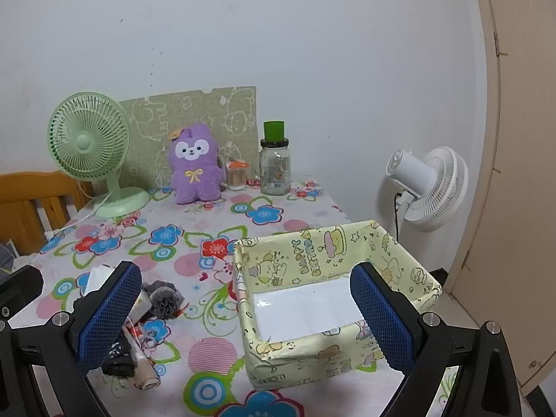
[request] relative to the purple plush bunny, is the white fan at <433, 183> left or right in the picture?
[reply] right
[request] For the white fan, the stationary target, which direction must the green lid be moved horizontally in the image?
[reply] right
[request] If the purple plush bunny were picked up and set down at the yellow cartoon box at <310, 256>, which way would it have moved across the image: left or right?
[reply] right
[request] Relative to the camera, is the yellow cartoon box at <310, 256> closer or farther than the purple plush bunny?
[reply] closer
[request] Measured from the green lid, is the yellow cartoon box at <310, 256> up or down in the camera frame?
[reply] down
